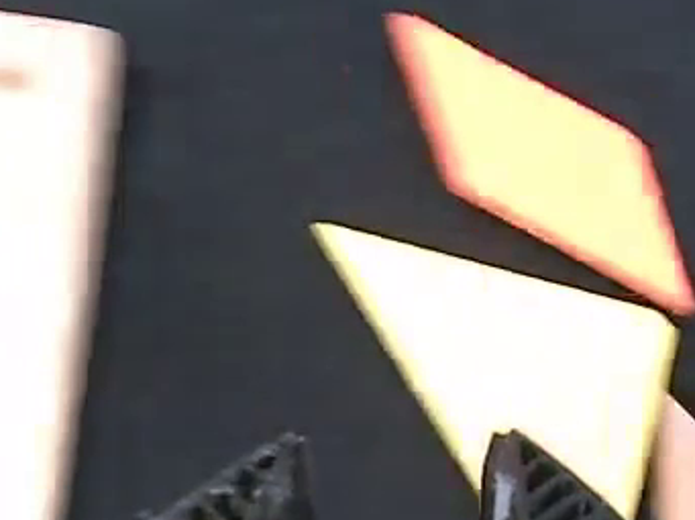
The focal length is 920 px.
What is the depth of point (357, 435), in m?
0.18
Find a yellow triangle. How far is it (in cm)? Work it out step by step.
Location: (500, 349)
Endpoints: (452, 453), (501, 270)
Size in the image = sqrt((501 - 452)**2 + (453 - 270)**2) = 189 px
Real size ~ 3.7 cm
Distance = focal length * real size / size in the image = 920 * 3.7 / 189 = 18.0 cm
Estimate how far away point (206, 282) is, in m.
0.18
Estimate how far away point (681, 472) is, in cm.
17.9
